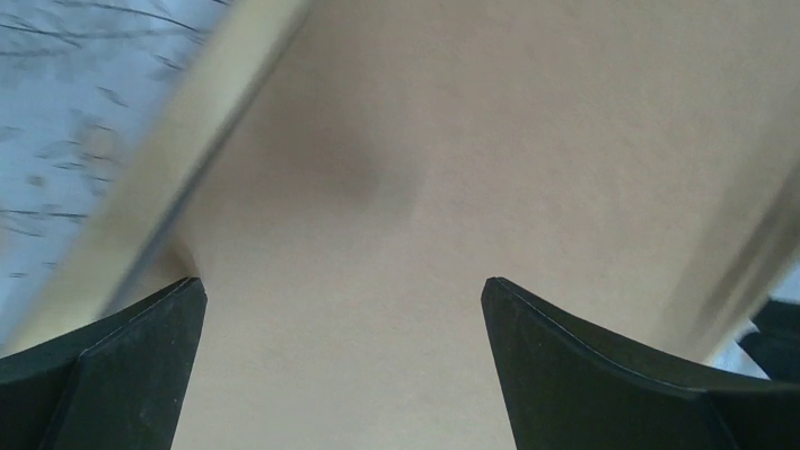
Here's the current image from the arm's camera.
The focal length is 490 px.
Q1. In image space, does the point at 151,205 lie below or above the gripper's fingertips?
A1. above

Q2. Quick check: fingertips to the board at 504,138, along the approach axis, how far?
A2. 0.076 meters

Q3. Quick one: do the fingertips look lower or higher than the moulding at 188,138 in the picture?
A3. lower

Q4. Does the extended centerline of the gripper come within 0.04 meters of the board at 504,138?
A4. no

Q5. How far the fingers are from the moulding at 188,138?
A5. 0.066 meters

